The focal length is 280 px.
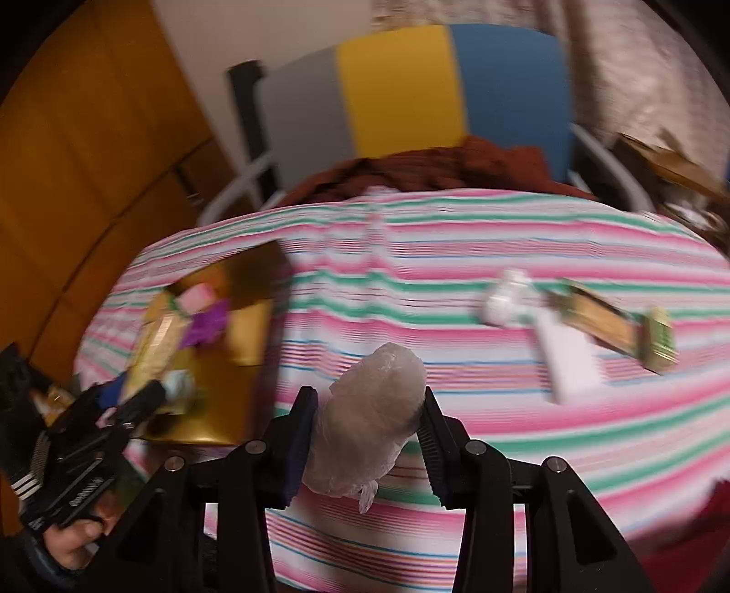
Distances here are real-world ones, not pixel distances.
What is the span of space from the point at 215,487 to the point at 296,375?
0.23 meters

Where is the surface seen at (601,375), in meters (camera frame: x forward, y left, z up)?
(0.187, -0.221, -0.051)

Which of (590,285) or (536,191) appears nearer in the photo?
(590,285)

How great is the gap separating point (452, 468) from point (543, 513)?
0.03 meters

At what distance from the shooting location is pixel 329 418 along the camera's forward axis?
10.4 cm

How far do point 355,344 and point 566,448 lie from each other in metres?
0.23

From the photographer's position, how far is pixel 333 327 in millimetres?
308

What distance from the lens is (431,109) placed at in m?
0.68

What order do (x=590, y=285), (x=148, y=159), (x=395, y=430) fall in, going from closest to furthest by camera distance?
(x=395, y=430), (x=590, y=285), (x=148, y=159)

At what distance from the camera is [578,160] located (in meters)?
0.61

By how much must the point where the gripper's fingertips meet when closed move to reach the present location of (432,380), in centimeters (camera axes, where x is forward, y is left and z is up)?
(12.3, -6.3, -2.0)

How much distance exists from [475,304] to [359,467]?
0.788 ft

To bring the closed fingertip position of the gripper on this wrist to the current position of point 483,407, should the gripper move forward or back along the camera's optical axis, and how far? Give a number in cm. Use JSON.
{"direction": "forward", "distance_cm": 9.5}

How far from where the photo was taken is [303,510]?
0.657 feet

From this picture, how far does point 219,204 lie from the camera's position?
0.78 m

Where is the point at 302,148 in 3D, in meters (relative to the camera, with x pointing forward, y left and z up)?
(0.907, 0.231, 0.652)

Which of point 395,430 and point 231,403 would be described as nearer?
point 395,430

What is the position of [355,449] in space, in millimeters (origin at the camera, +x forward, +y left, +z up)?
(96, 3, -48)

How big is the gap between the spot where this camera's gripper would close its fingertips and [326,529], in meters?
0.15

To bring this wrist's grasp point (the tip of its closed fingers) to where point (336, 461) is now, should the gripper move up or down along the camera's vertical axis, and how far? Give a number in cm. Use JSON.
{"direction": "down", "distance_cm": 1.8}

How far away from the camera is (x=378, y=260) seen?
34.0 centimetres

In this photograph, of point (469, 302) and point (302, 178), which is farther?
point (302, 178)

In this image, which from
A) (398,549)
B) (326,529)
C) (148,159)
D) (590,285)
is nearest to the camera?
(398,549)

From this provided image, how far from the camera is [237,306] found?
0.39 m

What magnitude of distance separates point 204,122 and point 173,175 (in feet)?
1.29

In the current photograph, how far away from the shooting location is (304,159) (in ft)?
3.08

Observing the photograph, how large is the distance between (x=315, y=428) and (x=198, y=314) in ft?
1.18
